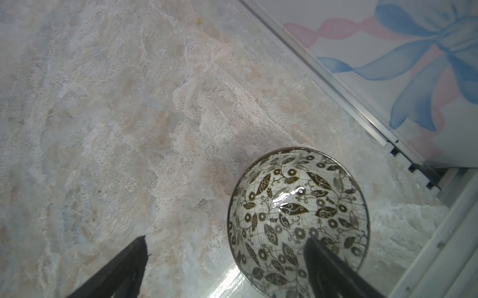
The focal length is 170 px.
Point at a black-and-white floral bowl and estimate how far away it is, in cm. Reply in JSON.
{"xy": [297, 219], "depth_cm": 18.0}
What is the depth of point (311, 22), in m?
0.225
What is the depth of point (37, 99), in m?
0.198
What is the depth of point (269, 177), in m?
0.178
